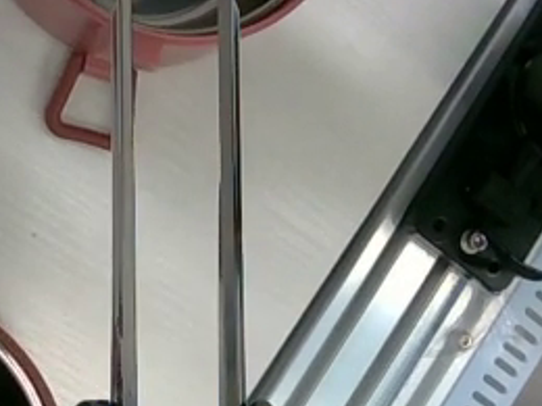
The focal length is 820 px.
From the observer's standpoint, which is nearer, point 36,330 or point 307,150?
point 36,330

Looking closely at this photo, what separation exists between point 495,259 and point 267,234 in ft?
0.410

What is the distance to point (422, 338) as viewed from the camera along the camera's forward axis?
1.429 ft

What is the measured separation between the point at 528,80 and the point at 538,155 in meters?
0.039

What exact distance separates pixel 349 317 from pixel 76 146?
0.162 meters

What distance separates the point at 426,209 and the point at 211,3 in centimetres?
14.8

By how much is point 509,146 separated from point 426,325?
0.100 metres

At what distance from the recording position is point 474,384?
0.449 m

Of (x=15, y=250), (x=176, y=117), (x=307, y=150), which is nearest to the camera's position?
(x=15, y=250)

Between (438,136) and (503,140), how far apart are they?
3.3 cm

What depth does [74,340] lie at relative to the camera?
36.3 cm

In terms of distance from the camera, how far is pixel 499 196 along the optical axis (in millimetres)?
430

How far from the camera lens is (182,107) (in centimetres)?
38.1

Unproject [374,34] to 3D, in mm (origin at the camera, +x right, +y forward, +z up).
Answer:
(48, 420, 80)

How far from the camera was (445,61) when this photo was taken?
43.6 centimetres

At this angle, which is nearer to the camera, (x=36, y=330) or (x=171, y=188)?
(x=36, y=330)

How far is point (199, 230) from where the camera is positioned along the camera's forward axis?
38.6 cm

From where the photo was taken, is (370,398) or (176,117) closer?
(176,117)

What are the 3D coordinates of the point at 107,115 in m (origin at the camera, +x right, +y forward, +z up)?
(-0.074, 0.366, 0.039)

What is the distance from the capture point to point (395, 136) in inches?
16.79

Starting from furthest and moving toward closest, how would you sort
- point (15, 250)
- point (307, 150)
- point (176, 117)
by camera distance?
point (307, 150)
point (176, 117)
point (15, 250)

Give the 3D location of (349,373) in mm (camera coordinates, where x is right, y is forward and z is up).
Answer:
(40, 420, -88)

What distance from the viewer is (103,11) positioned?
0.300 m
